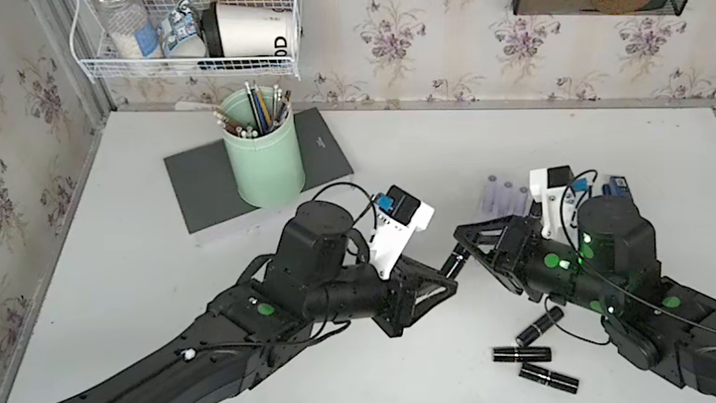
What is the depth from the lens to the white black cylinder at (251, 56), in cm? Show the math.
Edge pixels: (208, 58), (294, 55)
Real span ≈ 11.9 cm
Apparent span = √((294 - 208)² + (58 - 55)²) = 86 px
Focal length ≈ 670 px
Depth = focal length × real span / apparent span = 670 × 11.9 / 86 = 92.7 cm
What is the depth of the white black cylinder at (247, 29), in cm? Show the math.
Edge pixels: (200, 29), (294, 29)
Real span ≈ 12.8 cm
Apparent span = 294 - 200 = 94 px
Depth = focal length × real span / apparent span = 670 × 12.8 / 94 = 91.2 cm
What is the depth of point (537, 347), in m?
0.93
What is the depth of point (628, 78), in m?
1.24
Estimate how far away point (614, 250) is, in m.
0.62
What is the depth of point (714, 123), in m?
1.22
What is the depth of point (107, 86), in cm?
122.1
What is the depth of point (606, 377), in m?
0.91
